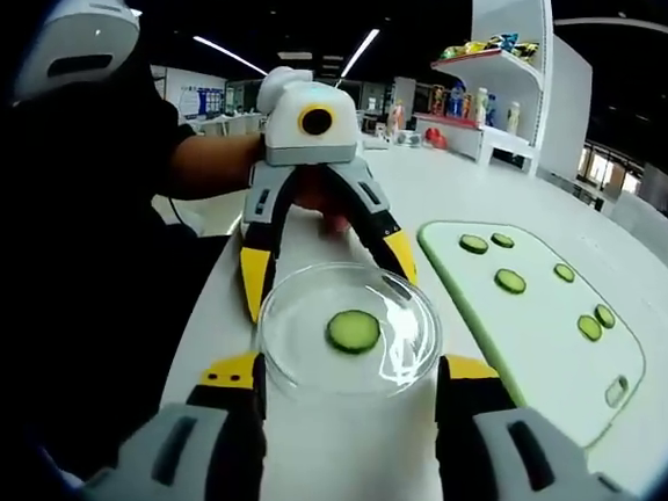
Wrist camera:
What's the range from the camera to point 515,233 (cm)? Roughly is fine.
About 27 cm.
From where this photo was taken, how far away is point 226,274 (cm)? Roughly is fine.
About 19 cm.
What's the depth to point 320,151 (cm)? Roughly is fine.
About 19 cm.
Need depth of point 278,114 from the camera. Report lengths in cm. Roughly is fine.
About 16 cm.
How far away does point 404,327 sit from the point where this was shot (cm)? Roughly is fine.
About 15 cm.
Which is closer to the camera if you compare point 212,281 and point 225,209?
Point 212,281.
